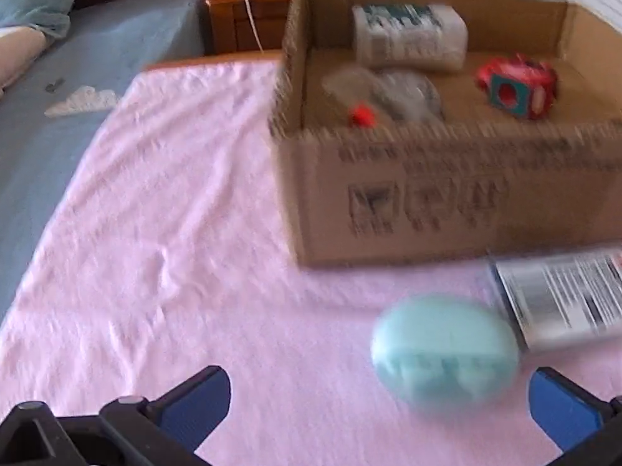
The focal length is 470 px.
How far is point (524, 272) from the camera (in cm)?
21.5
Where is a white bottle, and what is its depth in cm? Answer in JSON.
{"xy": [411, 33], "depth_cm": 31.2}
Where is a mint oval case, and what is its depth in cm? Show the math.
Pixel: (445, 351)
Edge pixels: (371, 352), (520, 352)
Apparent span = 520 − 371 = 149 px
Real span ≈ 6.0 cm
Depth = focal length × real span / apparent span = 470 × 6.0 / 149 = 18.9 cm
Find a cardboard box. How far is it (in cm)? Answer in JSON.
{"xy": [510, 198], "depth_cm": 20.3}
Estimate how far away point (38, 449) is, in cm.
7.3
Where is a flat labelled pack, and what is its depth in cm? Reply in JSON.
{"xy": [576, 298], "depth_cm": 20.7}
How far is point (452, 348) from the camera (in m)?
0.174
